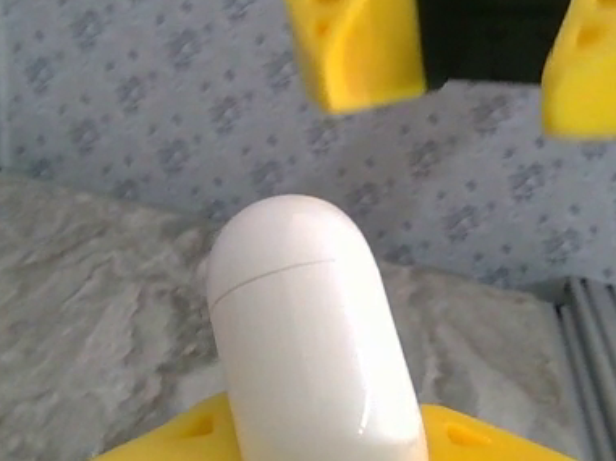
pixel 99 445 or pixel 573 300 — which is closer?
pixel 99 445

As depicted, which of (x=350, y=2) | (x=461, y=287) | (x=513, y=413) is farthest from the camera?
(x=461, y=287)

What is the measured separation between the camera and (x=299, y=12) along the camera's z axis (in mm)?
152

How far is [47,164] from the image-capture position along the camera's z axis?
2.636ft

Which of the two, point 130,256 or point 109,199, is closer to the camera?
point 130,256

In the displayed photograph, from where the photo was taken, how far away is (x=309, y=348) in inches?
2.54

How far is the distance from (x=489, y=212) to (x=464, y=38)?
541 millimetres

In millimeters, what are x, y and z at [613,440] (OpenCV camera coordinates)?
(242, 166, 503)

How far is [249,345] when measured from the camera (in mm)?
67

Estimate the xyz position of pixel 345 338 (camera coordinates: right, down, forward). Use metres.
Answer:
(0.004, 0.011, 0.065)

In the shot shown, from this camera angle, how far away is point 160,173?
30.46 inches

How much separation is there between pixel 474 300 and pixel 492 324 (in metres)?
0.041

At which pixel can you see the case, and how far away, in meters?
(314, 376), 0.063 meters

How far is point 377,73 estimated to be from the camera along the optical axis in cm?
15.7

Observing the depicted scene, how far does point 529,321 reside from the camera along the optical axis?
0.627 metres

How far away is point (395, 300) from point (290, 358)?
0.564 meters

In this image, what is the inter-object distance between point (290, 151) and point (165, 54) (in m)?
0.177

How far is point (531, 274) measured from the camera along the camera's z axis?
722 millimetres
